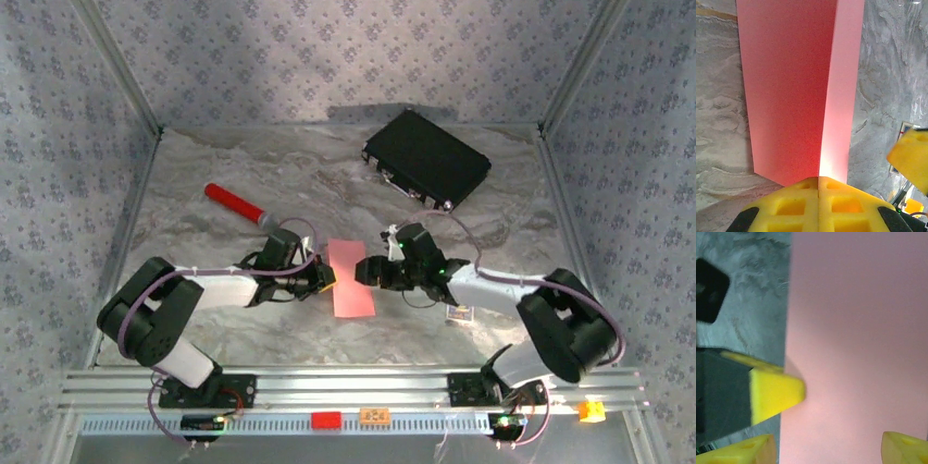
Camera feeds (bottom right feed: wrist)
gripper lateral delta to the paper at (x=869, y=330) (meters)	right: 0.027
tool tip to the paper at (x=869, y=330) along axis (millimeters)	62
